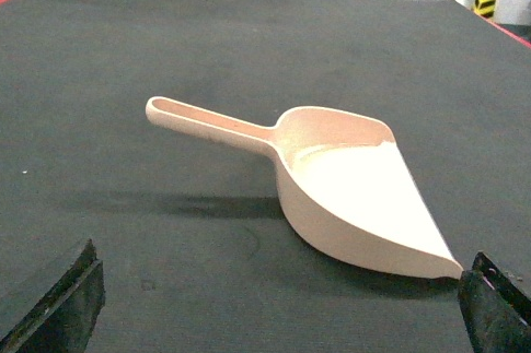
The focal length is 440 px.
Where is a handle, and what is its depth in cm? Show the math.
Location: (168, 113)
Opposite edges: (146, 107), (271, 143)
Size in the image = sqrt((271 - 146)^2 + (143 - 107)^2) = 130 px
True size ≈ 11.9 cm
Distance from the camera = focal length * true size / size in the image = 440 * 11.9 / 130 = 40.3 cm
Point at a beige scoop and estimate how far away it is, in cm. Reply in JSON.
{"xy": [349, 198], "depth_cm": 44.9}
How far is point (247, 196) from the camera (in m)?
0.453
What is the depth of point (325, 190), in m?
0.456
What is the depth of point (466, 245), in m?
0.405
